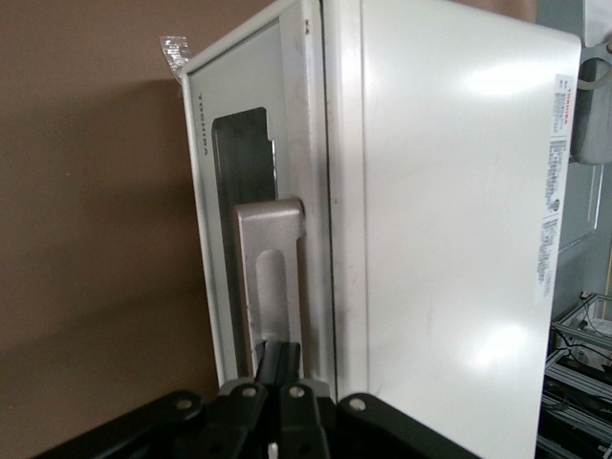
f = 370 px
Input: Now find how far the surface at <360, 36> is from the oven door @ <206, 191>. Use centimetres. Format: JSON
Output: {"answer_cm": 17.8}
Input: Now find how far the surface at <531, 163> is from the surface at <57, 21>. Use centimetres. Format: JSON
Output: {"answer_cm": 32.0}
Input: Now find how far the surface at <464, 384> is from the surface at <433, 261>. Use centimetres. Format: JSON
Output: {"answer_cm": 8.9}
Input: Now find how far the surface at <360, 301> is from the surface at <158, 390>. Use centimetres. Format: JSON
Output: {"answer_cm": 25.7}
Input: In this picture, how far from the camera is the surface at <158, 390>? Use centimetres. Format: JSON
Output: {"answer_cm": 32.4}
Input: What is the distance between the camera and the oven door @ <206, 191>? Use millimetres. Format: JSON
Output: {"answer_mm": 277}
